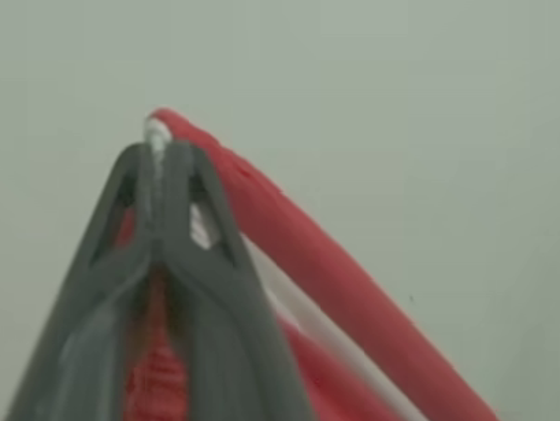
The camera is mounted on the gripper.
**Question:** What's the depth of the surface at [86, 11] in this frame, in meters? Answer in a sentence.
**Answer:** The estimated depth of the surface at [86, 11] from the camera is 0.313 m.

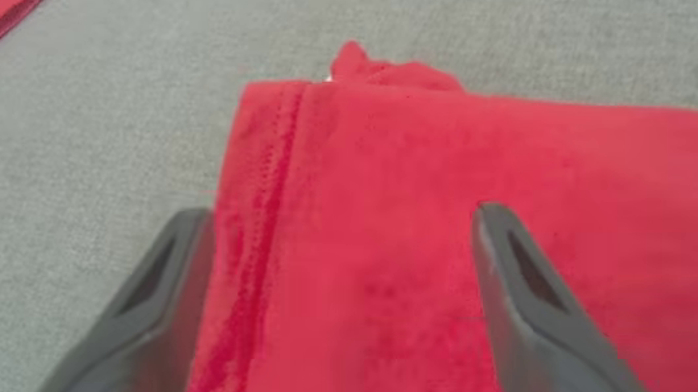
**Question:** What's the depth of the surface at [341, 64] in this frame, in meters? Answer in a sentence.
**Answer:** The estimated depth of the surface at [341, 64] from the camera is 0.231 m.

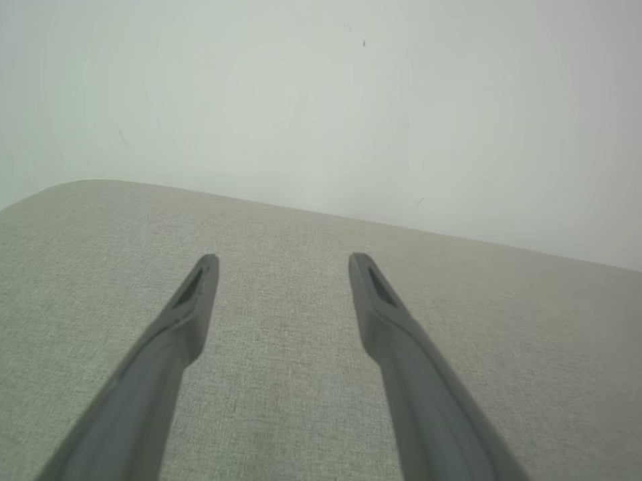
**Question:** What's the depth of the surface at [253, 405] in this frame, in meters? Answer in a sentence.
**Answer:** The estimated depth of the surface at [253, 405] from the camera is 0.193 m.

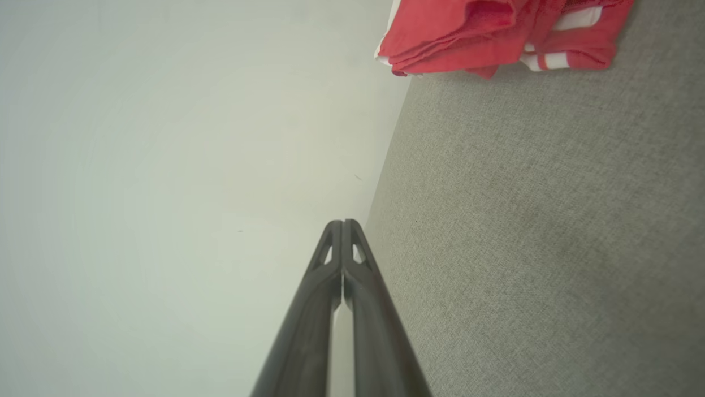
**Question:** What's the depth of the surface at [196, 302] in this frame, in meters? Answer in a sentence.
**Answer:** The estimated depth of the surface at [196, 302] from the camera is 0.604 m.

